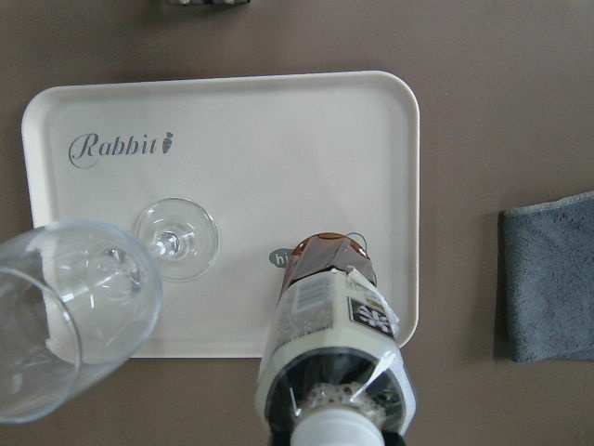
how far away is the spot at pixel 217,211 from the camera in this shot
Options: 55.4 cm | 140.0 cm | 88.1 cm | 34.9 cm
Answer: 34.9 cm
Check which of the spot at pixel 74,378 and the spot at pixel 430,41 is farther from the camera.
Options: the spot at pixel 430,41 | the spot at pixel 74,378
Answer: the spot at pixel 430,41
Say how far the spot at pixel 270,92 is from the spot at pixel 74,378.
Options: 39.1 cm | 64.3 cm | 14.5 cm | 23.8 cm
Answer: 23.8 cm
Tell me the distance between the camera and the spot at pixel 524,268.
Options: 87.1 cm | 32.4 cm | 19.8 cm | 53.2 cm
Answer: 32.4 cm
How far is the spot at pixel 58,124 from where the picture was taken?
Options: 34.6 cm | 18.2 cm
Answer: 34.6 cm
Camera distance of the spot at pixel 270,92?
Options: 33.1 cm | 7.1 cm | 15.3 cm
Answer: 33.1 cm
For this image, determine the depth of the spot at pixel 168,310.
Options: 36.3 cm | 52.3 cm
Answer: 36.3 cm
